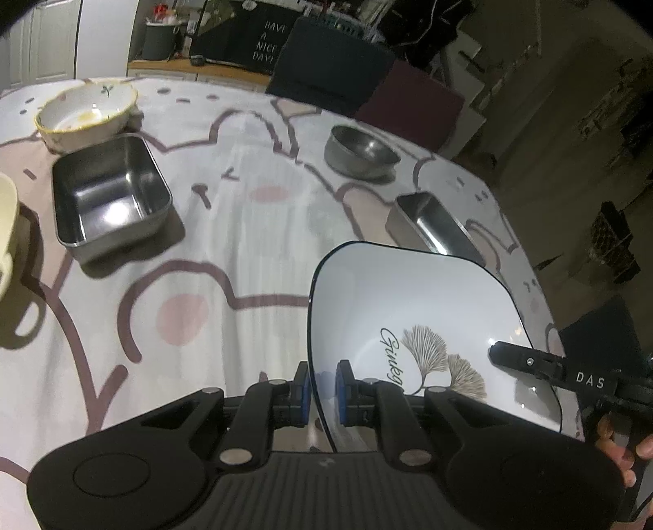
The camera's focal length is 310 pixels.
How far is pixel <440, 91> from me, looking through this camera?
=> 154.3 cm.
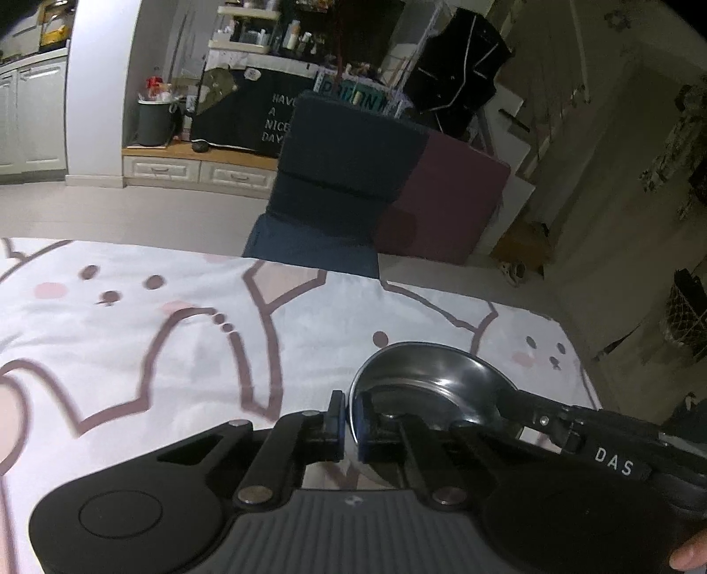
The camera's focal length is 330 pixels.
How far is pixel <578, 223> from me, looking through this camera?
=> 222.3 cm.
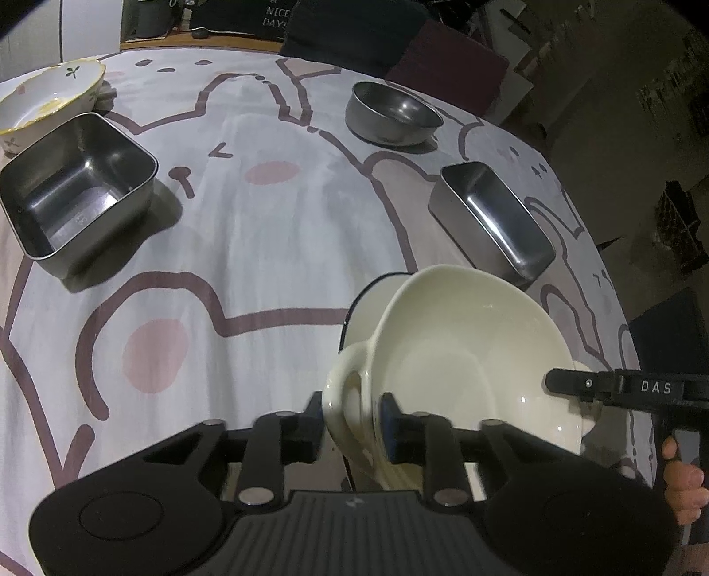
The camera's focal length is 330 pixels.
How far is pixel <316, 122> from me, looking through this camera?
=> 30.8 cm.
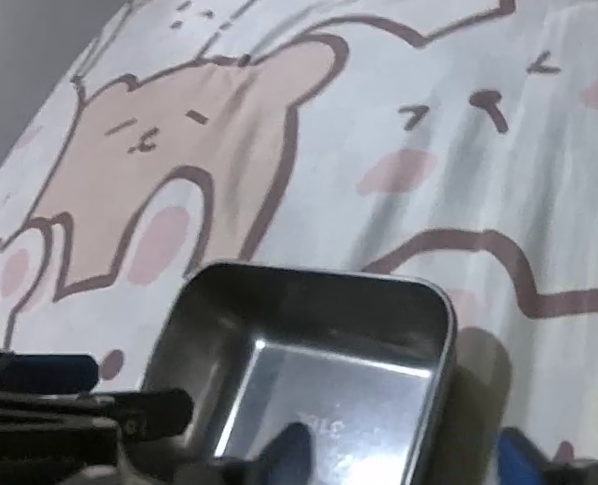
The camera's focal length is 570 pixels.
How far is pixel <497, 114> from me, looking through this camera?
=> 30.6 cm.
